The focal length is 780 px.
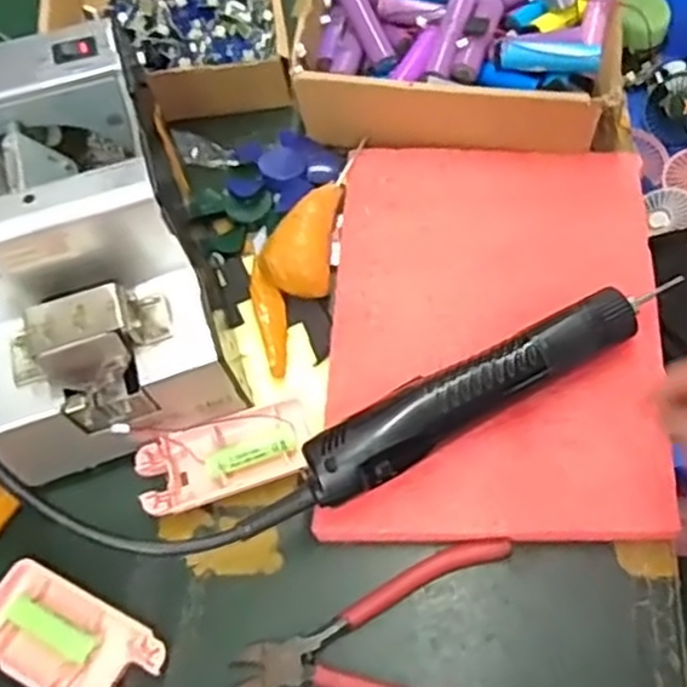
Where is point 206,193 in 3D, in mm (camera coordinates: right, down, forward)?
(-89, -105, 547)

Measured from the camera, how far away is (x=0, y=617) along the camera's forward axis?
437 mm

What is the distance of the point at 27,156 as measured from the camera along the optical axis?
41.3 centimetres

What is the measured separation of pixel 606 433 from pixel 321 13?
0.354 metres

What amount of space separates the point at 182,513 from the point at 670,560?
0.266 m

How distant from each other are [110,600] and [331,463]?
13.5 cm

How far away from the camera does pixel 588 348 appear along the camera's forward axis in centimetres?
41.6

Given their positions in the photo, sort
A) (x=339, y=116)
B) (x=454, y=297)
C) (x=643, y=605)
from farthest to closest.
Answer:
(x=339, y=116) > (x=454, y=297) > (x=643, y=605)

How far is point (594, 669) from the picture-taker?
0.394 metres

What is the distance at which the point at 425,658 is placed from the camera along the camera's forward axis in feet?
1.328

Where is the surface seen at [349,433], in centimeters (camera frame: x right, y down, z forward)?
(0.6, 4.4, 41.1)

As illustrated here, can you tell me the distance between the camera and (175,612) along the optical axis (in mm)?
438

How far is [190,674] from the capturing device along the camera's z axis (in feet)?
1.379

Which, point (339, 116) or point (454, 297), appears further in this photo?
point (339, 116)

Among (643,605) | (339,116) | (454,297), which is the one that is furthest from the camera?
(339,116)

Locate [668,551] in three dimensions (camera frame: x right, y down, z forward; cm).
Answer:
(17.9, 11.3, 41.3)

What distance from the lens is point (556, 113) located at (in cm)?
49.1

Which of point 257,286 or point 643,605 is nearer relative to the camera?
point 643,605

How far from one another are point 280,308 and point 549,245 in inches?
6.83

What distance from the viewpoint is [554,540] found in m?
0.417

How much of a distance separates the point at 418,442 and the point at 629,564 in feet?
0.443

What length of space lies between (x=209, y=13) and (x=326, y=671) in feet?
1.489
